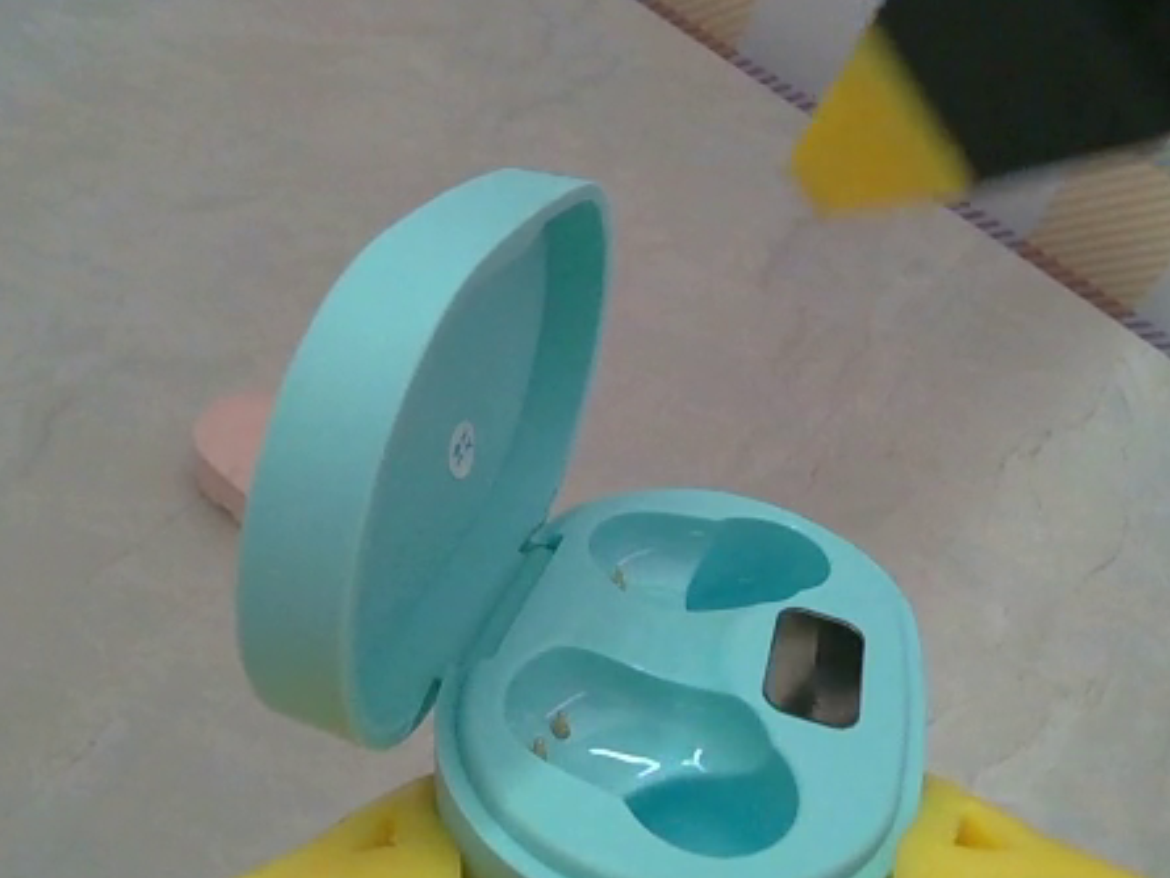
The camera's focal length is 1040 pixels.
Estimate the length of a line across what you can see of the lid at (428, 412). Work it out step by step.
Actual span: about 4.7 cm
Endpoints: (309, 720), (523, 171)
Span in pixels = sqrt((523 - 309)^2 + (720 - 171)^2) = 589 px
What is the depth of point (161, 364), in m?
0.383
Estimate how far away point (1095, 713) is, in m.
0.420
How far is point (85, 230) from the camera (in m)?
0.417
